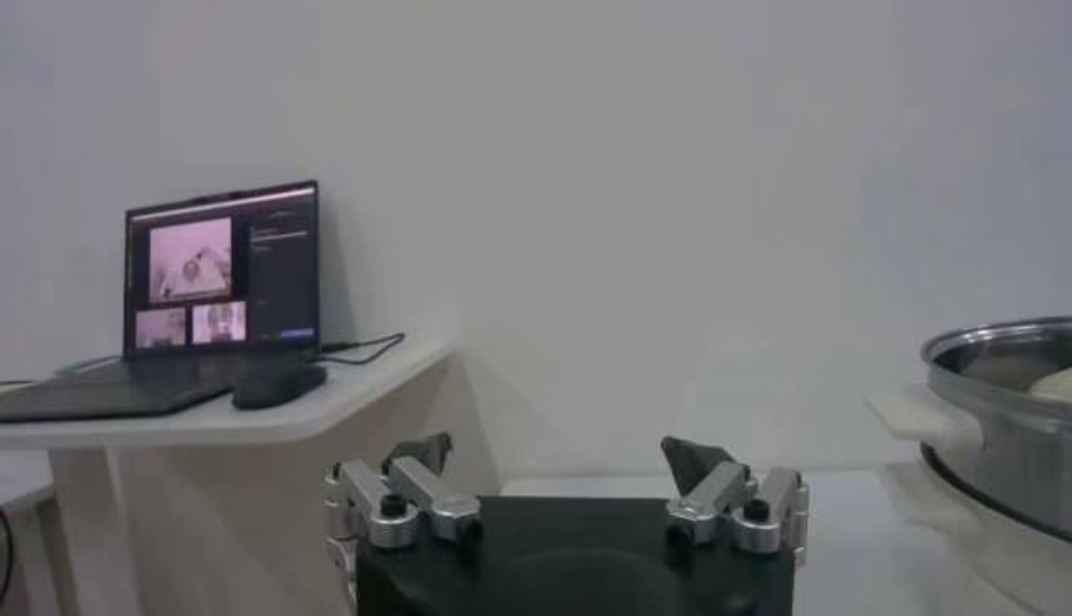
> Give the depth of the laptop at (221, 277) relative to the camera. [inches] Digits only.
32.7
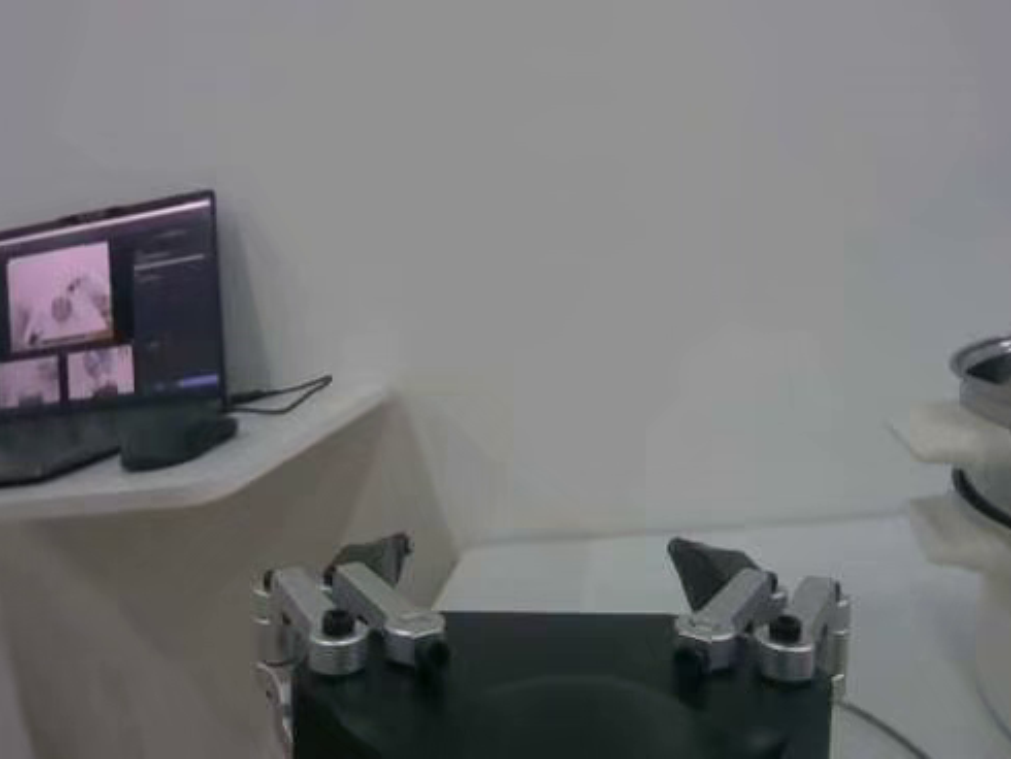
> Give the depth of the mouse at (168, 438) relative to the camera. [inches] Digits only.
21.5
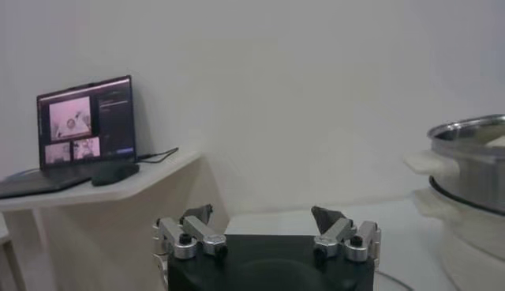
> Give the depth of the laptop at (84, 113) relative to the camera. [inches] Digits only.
31.3
